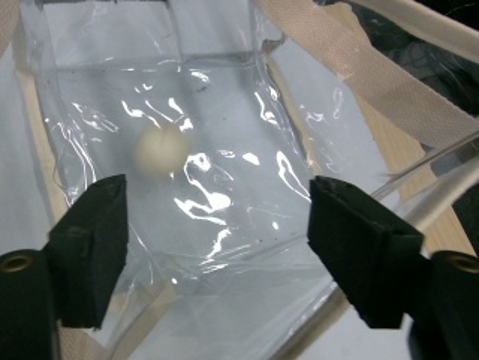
The span of the small cream ball @ <162, 150> from edge to edge is 4.7 centimetres.
The small cream ball @ <162, 150> lies at roughly 29.0 centimetres from the camera.
